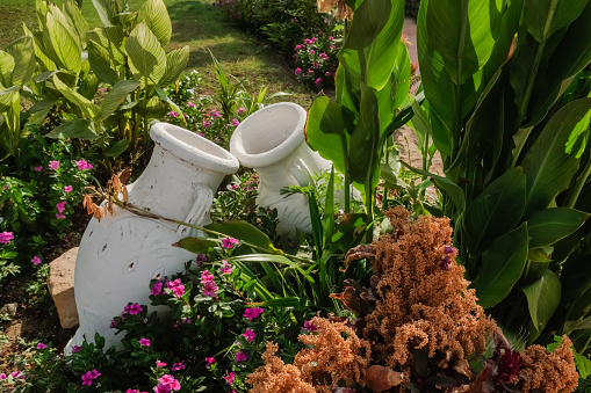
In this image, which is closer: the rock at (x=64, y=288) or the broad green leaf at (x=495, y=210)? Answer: the broad green leaf
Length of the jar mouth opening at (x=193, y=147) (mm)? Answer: 239 mm
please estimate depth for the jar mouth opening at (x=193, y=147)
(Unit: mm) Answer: 2239 mm
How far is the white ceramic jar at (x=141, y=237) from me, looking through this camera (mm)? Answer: 2256 mm
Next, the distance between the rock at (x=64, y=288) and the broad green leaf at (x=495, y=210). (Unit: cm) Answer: 121.5 cm
